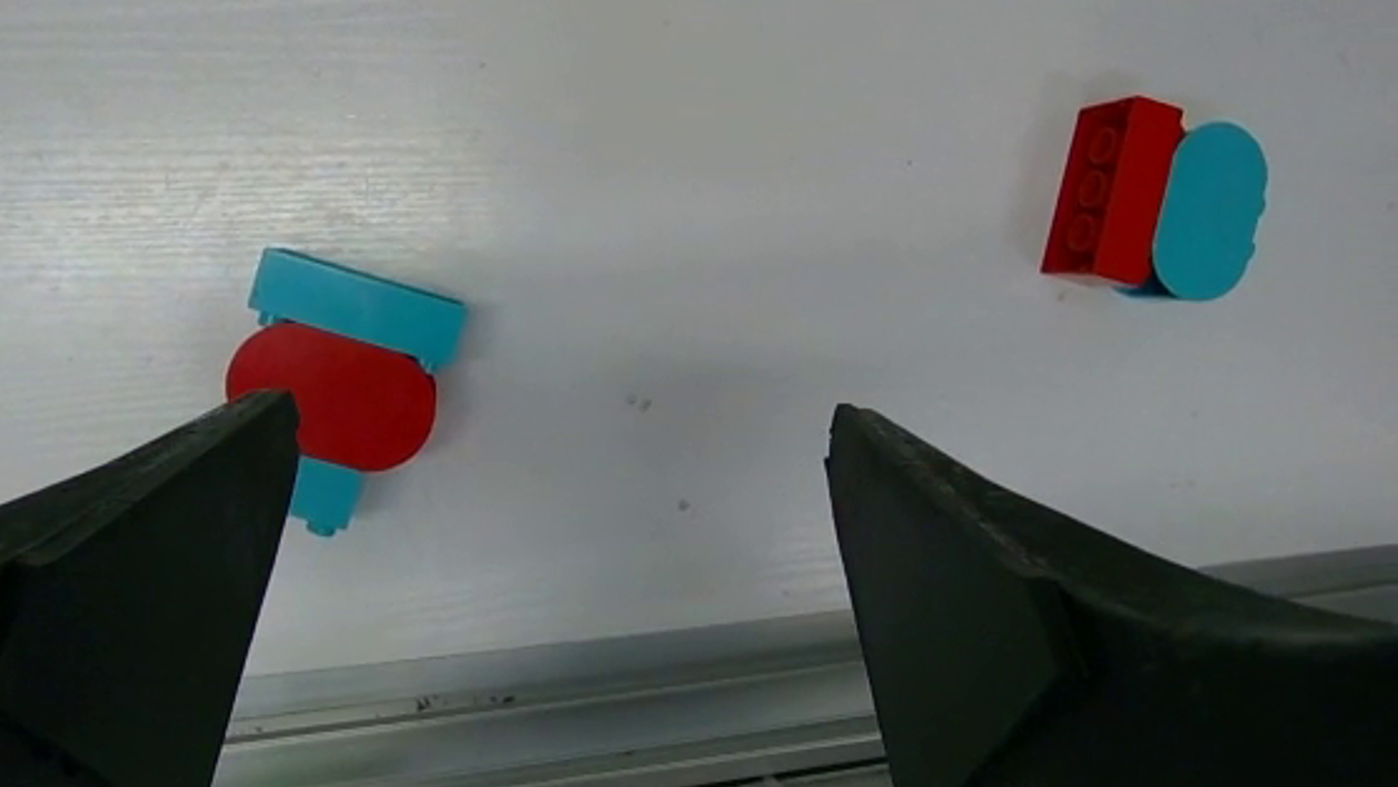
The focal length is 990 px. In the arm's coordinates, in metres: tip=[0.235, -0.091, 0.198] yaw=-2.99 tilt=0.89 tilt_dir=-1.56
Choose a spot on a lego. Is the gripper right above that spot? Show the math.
Lego: at (1123, 151)
Going straight down, the gripper lands at: (487, 356)
Offset right in the picture ≈ 0.213 m
Offset up in the picture ≈ 0.072 m
Picture right, in the arm's axes = (cos(yaw), sin(yaw)) = (cos(-2.99), sin(-2.99)) = (-0.989, -0.151)
Picture up, in the arm's axes = (-sin(yaw), cos(yaw)) = (0.151, -0.989)
Move = offset right * picture right + offset up * picture up = 0.213 * (-0.989, -0.151) + 0.072 * (0.151, -0.989) = (-0.200, -0.103) m
New position = tip + move = (0.235, -0.091) + (-0.200, -0.103) = (0.035, -0.194) m
Length of the move = sqrt((-0.200)^2 + (-0.103)^2) = 0.225 m
Lined up (within 0.02 m)? 0.225 >= 0.02, so no
